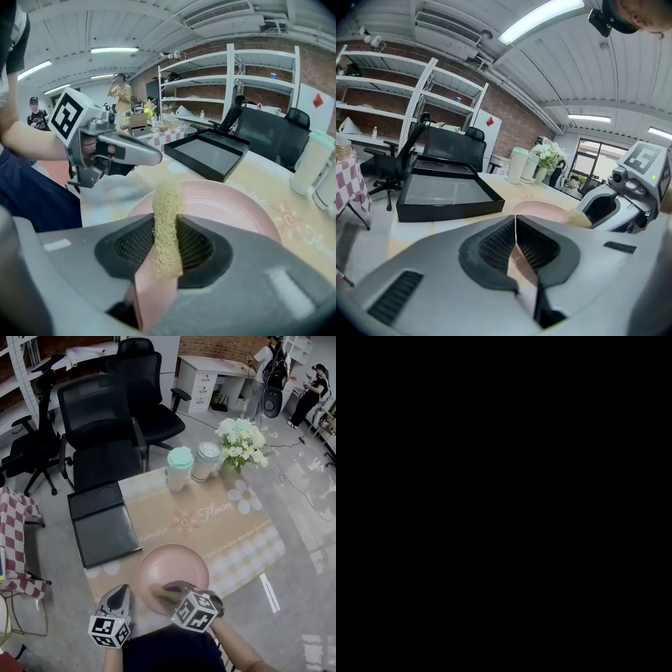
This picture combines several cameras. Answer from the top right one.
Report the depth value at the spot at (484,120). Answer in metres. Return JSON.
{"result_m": 1.71}
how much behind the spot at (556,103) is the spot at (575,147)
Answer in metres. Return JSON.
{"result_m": 1.10}
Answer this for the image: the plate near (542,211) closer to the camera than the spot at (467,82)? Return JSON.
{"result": true}
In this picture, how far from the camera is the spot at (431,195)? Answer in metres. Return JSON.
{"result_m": 0.21}
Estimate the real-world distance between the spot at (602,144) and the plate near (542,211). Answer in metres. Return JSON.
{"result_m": 4.56}
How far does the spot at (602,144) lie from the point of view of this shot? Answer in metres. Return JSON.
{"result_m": 2.76}
